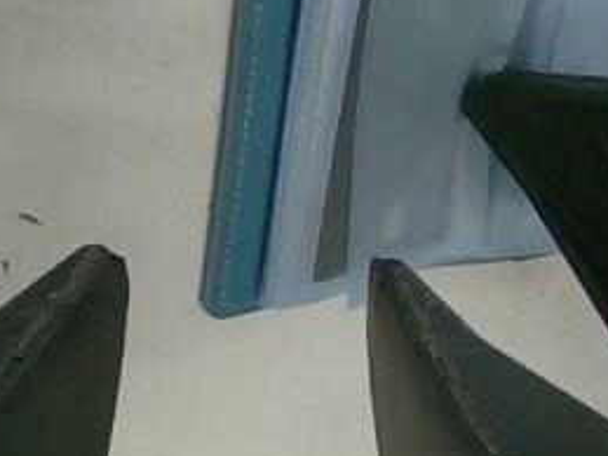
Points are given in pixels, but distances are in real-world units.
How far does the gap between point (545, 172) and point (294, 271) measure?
0.07 metres

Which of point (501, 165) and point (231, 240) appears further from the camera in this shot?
point (501, 165)

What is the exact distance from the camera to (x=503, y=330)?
0.33m

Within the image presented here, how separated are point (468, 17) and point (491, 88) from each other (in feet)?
0.06

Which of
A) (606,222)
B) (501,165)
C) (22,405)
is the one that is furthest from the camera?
(501,165)

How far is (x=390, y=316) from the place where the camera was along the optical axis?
11.8 cm

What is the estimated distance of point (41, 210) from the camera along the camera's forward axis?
21.4 cm

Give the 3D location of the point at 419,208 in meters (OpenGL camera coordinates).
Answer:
(0.030, 0.006, -0.266)

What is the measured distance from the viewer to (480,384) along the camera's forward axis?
9.5 centimetres

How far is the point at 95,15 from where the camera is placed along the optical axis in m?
0.20

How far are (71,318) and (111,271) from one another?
23mm

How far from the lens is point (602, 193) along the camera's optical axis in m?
0.24

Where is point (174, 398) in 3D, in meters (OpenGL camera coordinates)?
(-0.033, -0.043, -0.260)

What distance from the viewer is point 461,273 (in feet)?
0.99

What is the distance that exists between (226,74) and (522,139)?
3.01 inches

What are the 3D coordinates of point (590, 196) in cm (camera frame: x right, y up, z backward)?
(6.8, 0.8, -24.4)

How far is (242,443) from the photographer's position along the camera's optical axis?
0.28 meters

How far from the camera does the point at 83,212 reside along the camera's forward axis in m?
0.22

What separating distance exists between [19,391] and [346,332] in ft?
0.65

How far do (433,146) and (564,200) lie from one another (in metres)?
0.04

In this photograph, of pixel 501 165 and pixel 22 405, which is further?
pixel 501 165

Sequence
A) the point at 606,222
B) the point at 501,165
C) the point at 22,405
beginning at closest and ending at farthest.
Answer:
the point at 22,405, the point at 606,222, the point at 501,165
